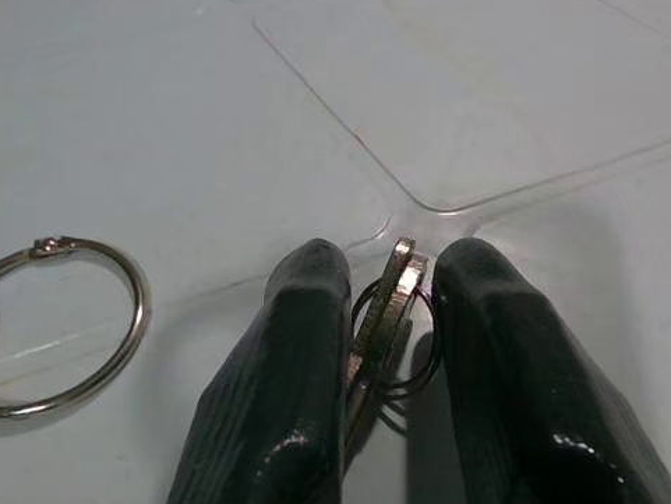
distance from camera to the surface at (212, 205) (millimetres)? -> Roughly 140 millimetres
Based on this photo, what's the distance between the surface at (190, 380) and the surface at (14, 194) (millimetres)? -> Roughly 71 millimetres
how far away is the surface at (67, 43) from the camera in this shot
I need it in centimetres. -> Roughly 18 centimetres
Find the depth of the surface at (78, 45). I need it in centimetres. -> Roughly 18 centimetres
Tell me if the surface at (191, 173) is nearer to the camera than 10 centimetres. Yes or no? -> No
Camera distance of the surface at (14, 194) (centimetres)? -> Roughly 14 centimetres
